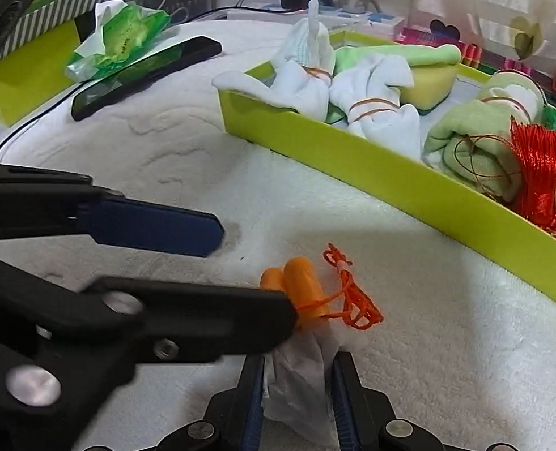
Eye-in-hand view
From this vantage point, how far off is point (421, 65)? 21 centimeters
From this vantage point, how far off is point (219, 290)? 8 centimeters
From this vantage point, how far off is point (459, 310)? 13 centimeters
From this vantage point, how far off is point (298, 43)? 20 centimeters
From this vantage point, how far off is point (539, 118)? 16 centimeters
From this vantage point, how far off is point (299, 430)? 10 centimeters
